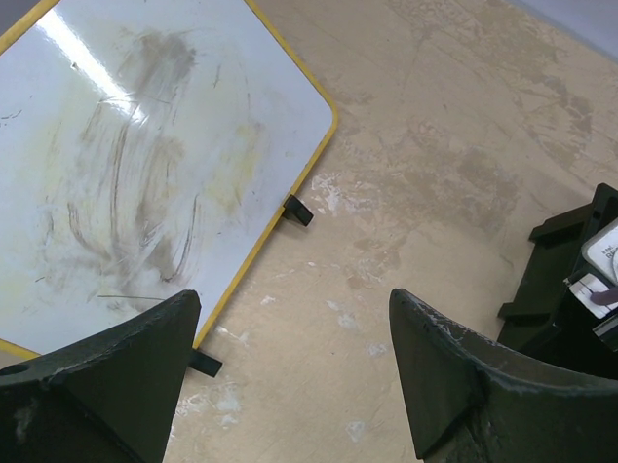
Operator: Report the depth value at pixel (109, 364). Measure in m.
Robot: About 0.081 meters.
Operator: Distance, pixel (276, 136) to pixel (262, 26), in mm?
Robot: About 89 millimeters.
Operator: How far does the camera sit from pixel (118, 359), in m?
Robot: About 0.085 meters.
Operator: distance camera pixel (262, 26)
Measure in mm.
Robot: About 312 millimeters.
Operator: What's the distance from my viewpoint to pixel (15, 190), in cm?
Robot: About 22.3 centimeters.
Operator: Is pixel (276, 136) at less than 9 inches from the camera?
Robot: No.
